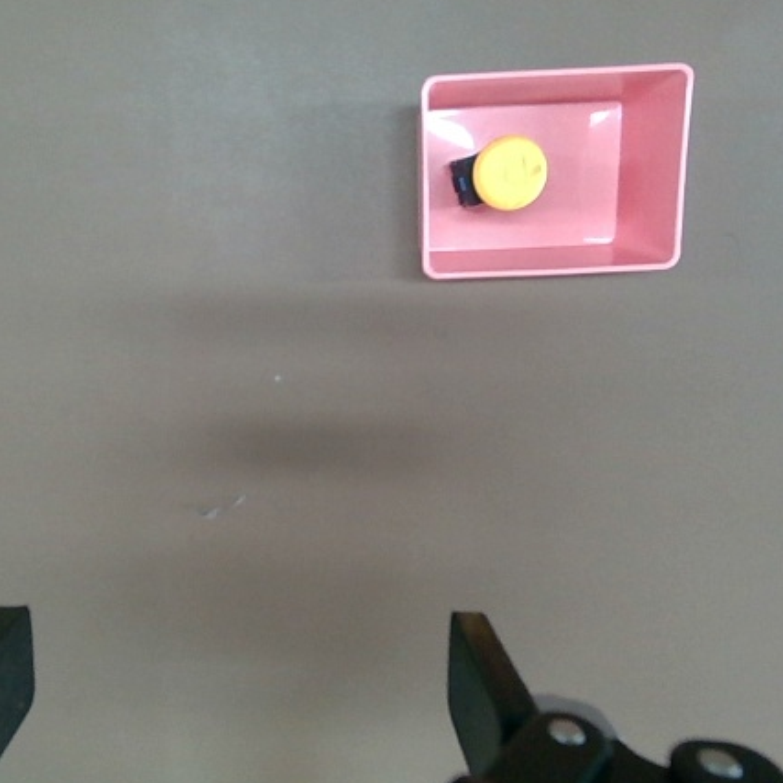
the yellow button/the pink bin closer to camera - The yellow button
the yellow button span across - 39mm
